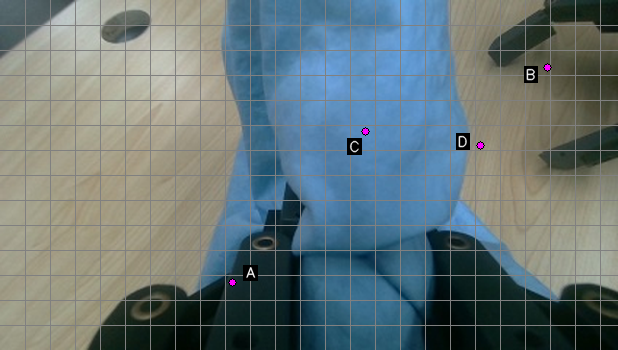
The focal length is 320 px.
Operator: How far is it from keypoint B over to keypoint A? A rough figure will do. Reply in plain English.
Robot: Keypoint B and keypoint A sit about 30 cm from each other.
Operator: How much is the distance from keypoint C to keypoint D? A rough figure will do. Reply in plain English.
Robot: In the real scene, keypoint C and keypoint D are separated by 19 cm, point to point.
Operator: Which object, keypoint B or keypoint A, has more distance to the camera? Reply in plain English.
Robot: Checking keypoint B against keypoint A, the farther from the camera turns out to be keypoint B.
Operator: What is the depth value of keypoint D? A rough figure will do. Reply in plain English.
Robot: The estimated depth of keypoint D from the camera is 22 cm.
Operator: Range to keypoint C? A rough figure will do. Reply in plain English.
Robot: The distance from the camera to keypoint C is 7 cm.
